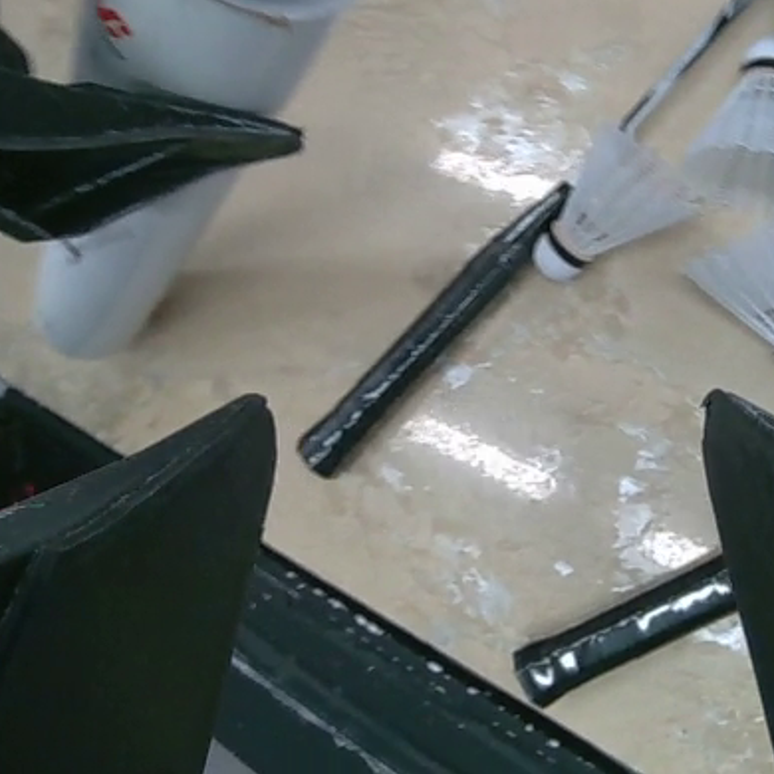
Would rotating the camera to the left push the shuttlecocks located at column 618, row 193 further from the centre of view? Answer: yes
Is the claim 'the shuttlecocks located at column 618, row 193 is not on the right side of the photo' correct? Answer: no
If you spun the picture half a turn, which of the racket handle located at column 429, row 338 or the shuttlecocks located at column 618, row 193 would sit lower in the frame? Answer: the shuttlecocks
